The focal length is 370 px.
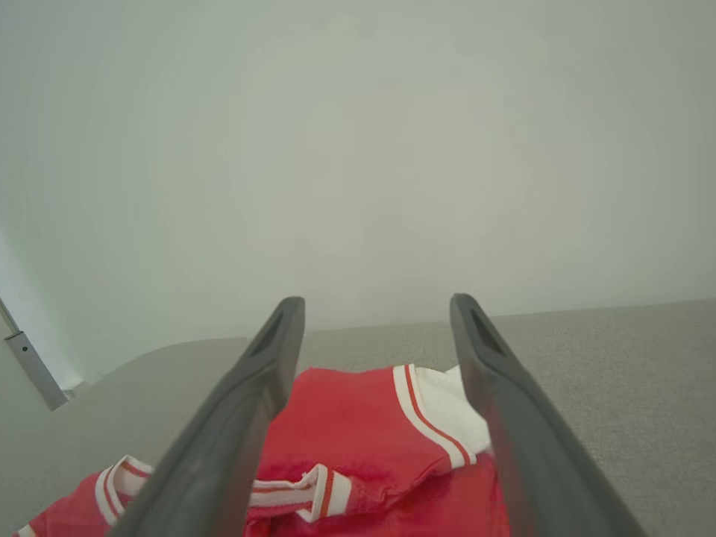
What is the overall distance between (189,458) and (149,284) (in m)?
0.929

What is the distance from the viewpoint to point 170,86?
0.705 m

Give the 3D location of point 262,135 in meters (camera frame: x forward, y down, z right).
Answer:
(0.665, -0.229, -0.162)

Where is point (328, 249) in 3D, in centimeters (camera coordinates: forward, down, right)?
(68.2, -3.5, -5.1)

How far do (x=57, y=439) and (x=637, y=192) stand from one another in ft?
2.675

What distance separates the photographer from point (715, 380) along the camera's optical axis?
0.803 feet

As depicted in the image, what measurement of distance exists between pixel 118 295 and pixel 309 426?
0.864 metres

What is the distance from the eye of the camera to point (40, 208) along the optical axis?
3.067ft

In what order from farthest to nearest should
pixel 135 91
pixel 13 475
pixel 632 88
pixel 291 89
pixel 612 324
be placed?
pixel 135 91 > pixel 291 89 > pixel 632 88 > pixel 13 475 > pixel 612 324

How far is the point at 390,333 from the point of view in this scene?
0.477m

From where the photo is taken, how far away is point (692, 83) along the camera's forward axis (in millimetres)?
426

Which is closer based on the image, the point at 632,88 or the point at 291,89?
the point at 632,88

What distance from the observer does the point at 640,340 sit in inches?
12.55

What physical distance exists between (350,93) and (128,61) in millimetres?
446

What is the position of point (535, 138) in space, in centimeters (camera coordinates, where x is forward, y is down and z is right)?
(51.0, -18.5, 25.3)

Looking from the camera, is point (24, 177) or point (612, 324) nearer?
point (612, 324)

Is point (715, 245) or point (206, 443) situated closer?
point (206, 443)

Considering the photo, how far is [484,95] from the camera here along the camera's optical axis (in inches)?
20.45

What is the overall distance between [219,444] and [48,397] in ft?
4.429

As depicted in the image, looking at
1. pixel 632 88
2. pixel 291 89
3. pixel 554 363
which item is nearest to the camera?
pixel 554 363

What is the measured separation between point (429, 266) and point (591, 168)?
0.279 metres

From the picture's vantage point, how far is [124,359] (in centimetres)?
100.3

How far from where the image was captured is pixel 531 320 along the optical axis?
416 millimetres
